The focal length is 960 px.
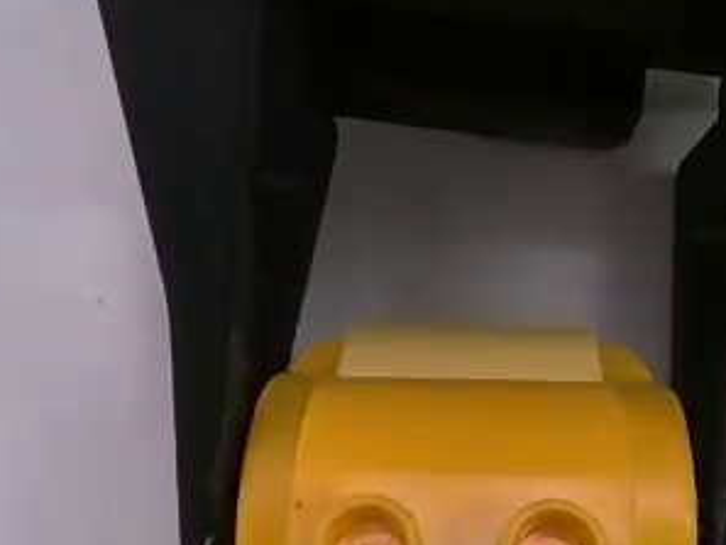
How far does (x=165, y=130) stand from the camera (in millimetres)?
109

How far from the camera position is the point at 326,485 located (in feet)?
0.297

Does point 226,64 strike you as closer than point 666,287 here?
Yes

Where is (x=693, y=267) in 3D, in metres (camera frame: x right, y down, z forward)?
(0.046, -0.001, 0.130)

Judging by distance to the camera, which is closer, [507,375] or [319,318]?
[507,375]

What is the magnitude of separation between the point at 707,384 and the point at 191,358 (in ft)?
0.204

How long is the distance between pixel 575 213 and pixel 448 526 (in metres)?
0.087

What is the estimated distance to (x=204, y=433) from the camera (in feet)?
0.375

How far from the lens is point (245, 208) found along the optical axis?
0.360 ft

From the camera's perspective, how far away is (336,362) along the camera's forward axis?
0.111 metres

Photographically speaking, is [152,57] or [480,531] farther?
[152,57]

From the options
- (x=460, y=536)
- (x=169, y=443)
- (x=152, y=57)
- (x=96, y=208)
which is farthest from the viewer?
(x=96, y=208)

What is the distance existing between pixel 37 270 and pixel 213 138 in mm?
71

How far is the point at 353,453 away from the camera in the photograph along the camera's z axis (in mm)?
92

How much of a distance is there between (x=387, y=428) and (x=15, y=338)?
8.9 centimetres

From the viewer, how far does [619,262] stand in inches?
6.15

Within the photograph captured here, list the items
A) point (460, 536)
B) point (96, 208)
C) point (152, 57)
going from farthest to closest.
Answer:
point (96, 208) > point (152, 57) > point (460, 536)

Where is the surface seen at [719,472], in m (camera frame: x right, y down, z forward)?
(0.041, 0.023, 0.107)

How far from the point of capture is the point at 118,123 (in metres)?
0.179

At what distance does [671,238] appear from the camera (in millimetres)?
157

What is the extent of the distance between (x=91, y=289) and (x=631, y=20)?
9.8 centimetres

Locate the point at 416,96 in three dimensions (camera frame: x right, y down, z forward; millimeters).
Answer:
(9, -28, 153)
